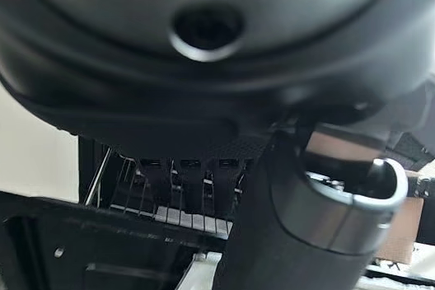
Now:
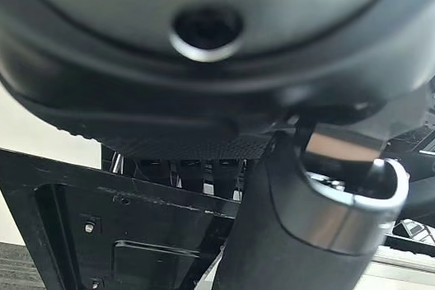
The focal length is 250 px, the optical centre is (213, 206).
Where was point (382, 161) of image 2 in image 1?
on the gripper
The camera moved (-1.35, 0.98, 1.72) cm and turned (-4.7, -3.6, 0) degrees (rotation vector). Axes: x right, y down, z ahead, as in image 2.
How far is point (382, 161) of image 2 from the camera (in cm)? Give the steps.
In image 1: it moves with the camera, so can't triangulate
Depth ~ 6.0 cm
